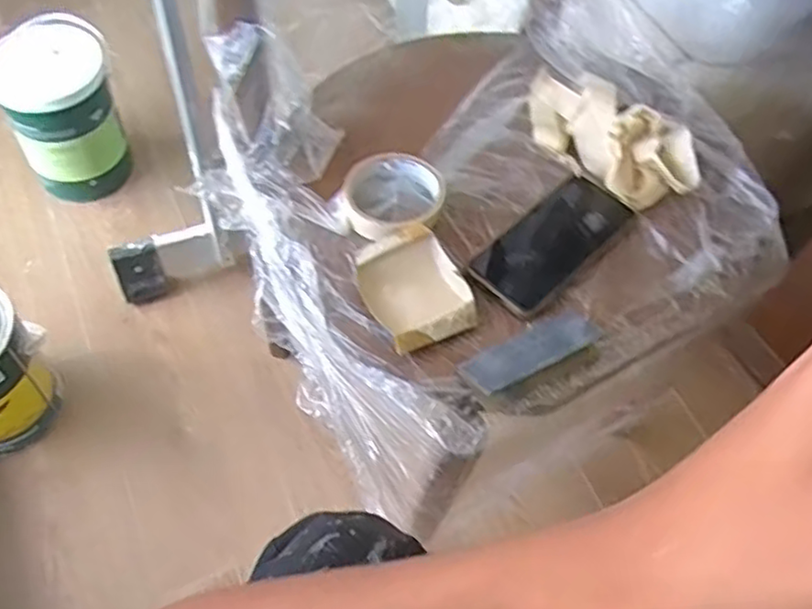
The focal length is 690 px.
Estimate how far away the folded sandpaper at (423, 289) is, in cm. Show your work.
Edge pixels: (391, 235), (441, 342)
True size ~ 10.1 cm
Size in pixels = sqrt((441 - 391)**2 + (342 - 235)**2) = 118 px
Depth = focal length * true size / size in pixels = 690 * 10.1 / 118 = 59.1 cm
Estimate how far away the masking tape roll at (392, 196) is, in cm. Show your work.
Edge pixels: (339, 196), (445, 196)
True size ~ 9.7 cm
Size in pixels = 445 - 339 = 106 px
Depth = focal length * true size / size in pixels = 690 * 9.7 / 106 = 63.1 cm
